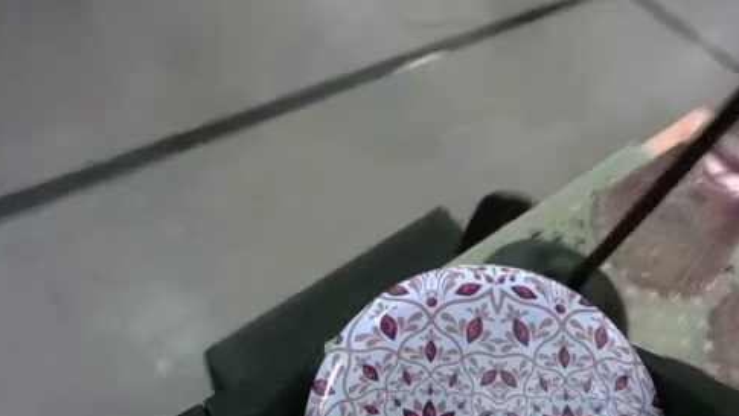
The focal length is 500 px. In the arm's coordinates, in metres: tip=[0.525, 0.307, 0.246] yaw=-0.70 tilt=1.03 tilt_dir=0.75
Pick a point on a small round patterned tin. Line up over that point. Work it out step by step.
Small round patterned tin: pixel (486, 412)
Where the gripper would land: (471, 364)
Error right in the image ≈ -0.005 m (measured in the arm's xy plane; from this camera angle, the point appears right of the landing spot)
Error up in the image ≈ -0.021 m
Image right, in the arm's axes = (cos(yaw), sin(yaw)) = (cos(-0.70), sin(-0.70)) = (0.765, -0.644)
Image up, in the arm's axes = (-sin(yaw), cos(yaw)) = (0.644, 0.765)
Move = error right × image right + error up × image up = -0.005 × (0.765, -0.644) + (-0.021) × (0.644, 0.765) = (-0.017, -0.013) m
New position = tip + move = (0.525, 0.307) + (-0.017, -0.013) = (0.508, 0.294) m
Distance to move = √((-0.017)² + (-0.013)²) = 0.021 m
Lined up before the move (within 0.02 m)? 0.021 ≥ 0.02, so no
